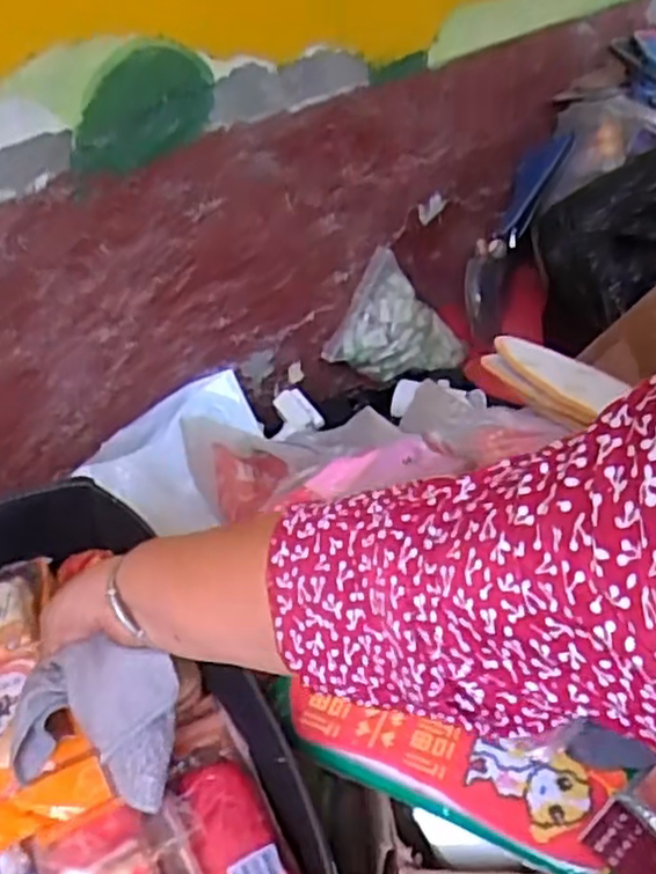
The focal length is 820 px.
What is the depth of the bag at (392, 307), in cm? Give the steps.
Edge pixels: (350, 300), (464, 361)
True size ≈ 21.8 cm
Size in the image = √((464 − 350)² + (361 − 300)²) = 129 px
Depth = focal length × true size ÷ size in the image = 820 × 21.8 ÷ 129 = 138.6 cm
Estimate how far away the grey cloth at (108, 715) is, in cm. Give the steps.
Edge pixels: (17, 702), (175, 739)
True size ≈ 10.4 cm
Size in the image = √((175 − 17)² + (739 − 702)²) = 162 px
Depth = focal length × true size ÷ size in the image = 820 × 10.4 ÷ 162 = 52.6 cm
